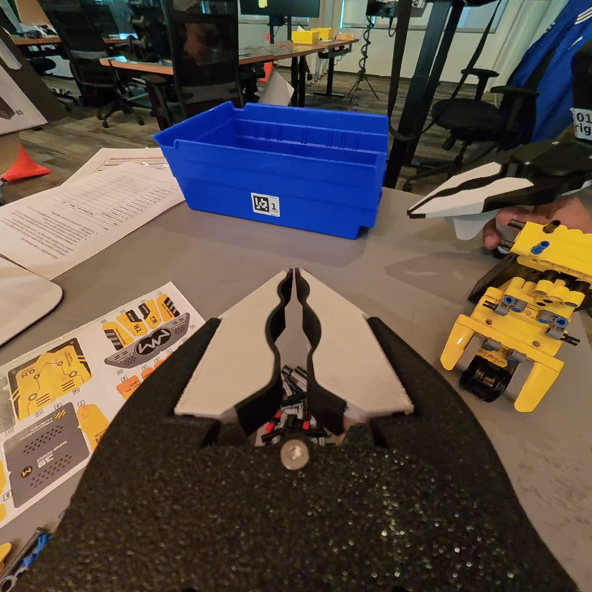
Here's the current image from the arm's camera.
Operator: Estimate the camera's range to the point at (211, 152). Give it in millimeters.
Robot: Approximately 302 mm.
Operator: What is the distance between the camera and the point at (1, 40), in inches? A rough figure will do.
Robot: Approximately 7 in.
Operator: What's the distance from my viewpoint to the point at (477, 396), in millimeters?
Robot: It's 204 mm away.
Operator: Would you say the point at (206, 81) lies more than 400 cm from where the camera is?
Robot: no
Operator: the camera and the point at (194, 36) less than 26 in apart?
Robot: no
